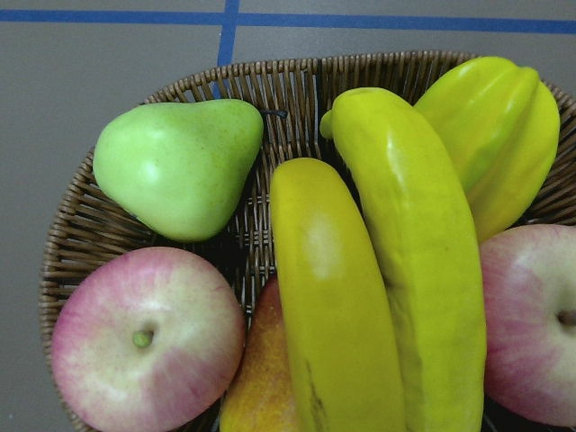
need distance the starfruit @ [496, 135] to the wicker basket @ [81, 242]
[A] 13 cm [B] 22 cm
B
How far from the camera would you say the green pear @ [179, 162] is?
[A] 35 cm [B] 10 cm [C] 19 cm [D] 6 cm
C
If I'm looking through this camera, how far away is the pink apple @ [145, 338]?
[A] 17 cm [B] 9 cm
A
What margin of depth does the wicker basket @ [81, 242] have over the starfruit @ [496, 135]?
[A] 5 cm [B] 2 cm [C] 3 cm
A
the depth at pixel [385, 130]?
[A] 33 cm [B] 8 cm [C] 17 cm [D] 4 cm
C
